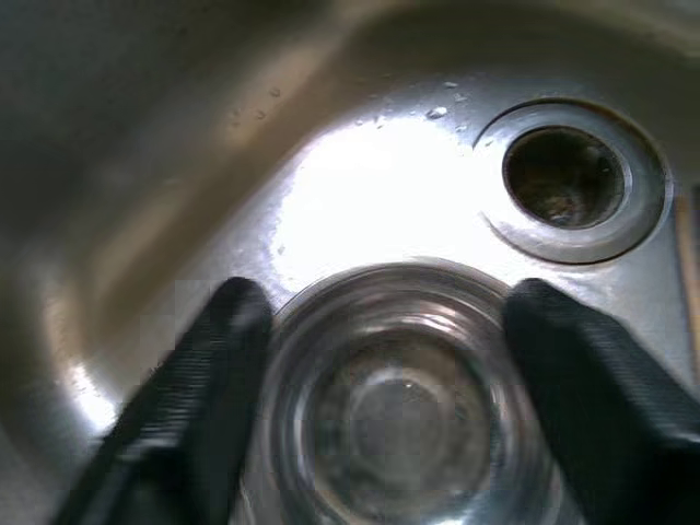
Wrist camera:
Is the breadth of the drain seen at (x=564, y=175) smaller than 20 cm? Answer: Yes
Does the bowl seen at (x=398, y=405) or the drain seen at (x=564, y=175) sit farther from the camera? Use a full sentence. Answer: Comparing the bowl seen at (x=398, y=405) with the drain seen at (x=564, y=175), the object at greater depth is the drain.
